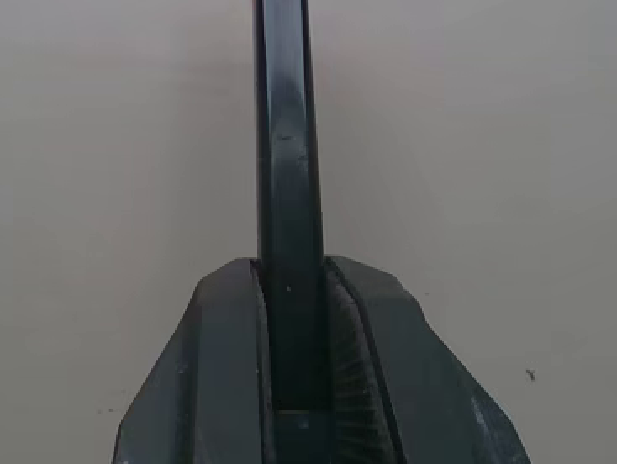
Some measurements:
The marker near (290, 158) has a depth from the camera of 10 centimeters.
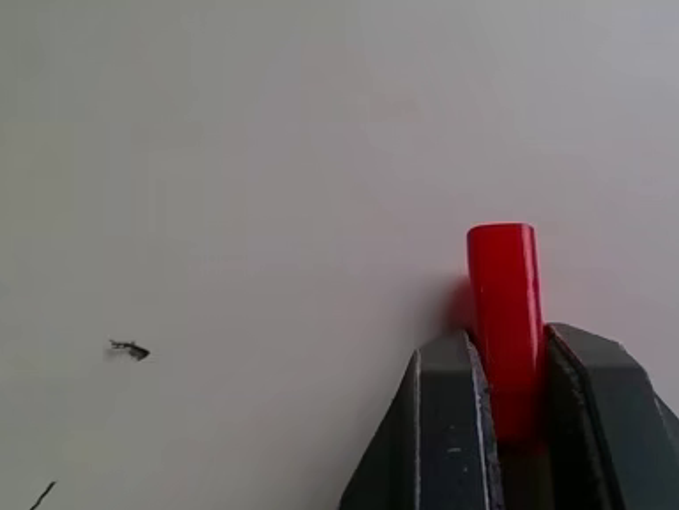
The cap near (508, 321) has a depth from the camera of 9 centimeters.
